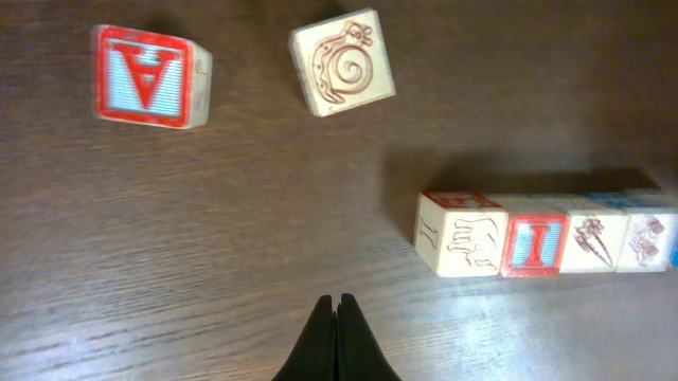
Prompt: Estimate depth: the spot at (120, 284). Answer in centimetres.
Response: 16.0 cm

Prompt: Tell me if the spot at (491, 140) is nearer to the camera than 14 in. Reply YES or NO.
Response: YES

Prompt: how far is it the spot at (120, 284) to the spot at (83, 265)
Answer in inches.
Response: 0.7 in

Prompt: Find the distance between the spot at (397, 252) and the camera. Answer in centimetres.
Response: 17.9 cm

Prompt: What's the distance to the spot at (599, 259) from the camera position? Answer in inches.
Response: 6.4 in

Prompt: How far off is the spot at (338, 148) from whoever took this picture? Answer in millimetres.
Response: 161 mm

